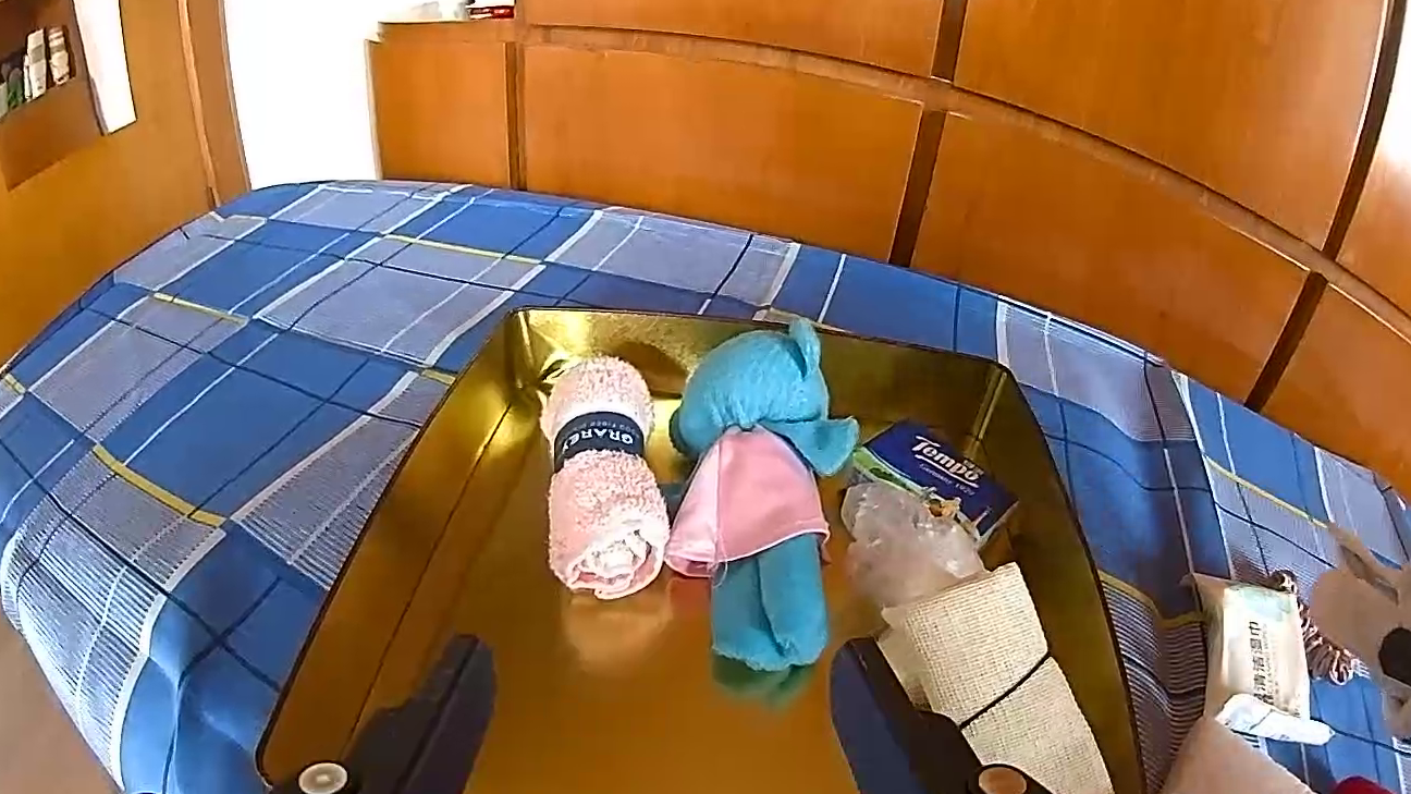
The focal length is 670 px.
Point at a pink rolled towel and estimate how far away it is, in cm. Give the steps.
Pixel: (603, 497)
Endpoints: (549, 481), (653, 474)
Size in the image = √((653 - 549)² + (481 - 474)²) = 104 px
Real size ≈ 4.2 cm
Distance = focal length · real size / size in the image = 670 · 4.2 / 104 = 27.1 cm
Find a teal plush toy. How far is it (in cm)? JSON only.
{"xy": [764, 495], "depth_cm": 25.3}
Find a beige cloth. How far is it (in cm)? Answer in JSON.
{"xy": [998, 680], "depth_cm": 18.1}
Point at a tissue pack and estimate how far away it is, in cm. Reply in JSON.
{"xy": [933, 464], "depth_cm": 29.1}
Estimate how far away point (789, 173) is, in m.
0.522
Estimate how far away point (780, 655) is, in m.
0.230
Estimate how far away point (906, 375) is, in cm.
34.0
